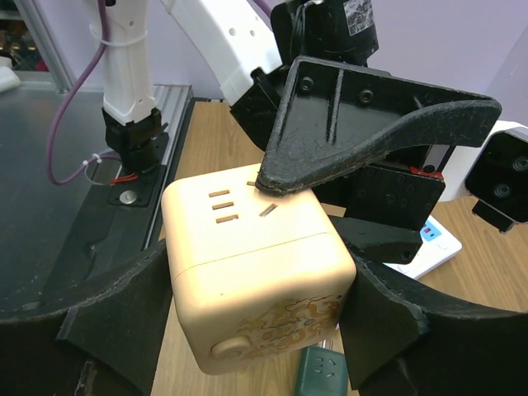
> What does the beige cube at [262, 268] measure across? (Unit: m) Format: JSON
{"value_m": 0.055}
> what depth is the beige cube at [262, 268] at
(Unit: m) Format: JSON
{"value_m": 0.097}
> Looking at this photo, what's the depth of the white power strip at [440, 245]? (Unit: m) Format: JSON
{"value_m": 0.508}
